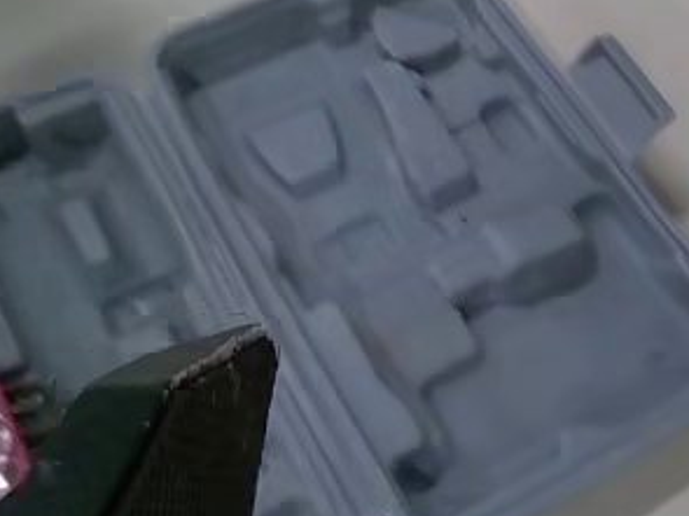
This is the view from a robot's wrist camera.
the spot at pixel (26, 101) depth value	12.5 in
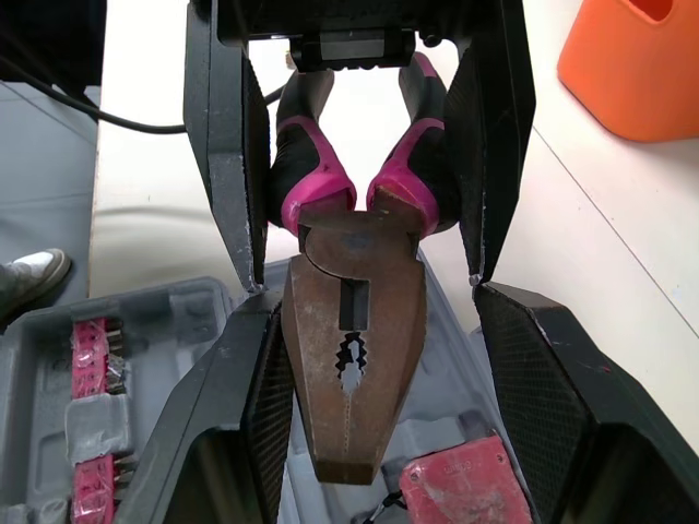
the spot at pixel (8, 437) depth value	8.2 in
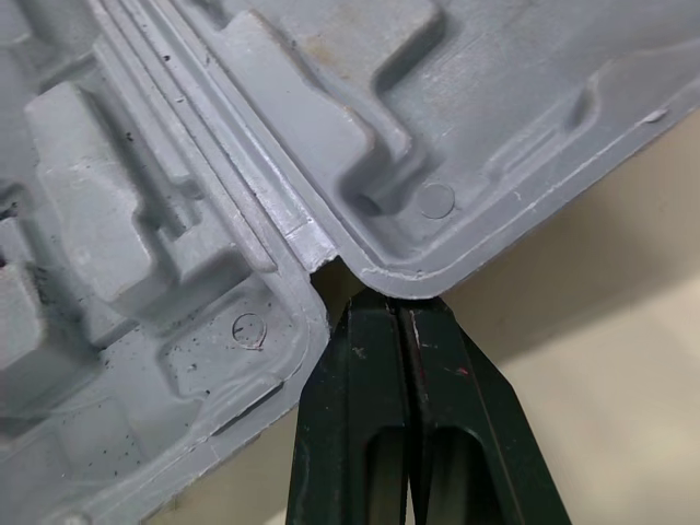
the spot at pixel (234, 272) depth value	4.1 in
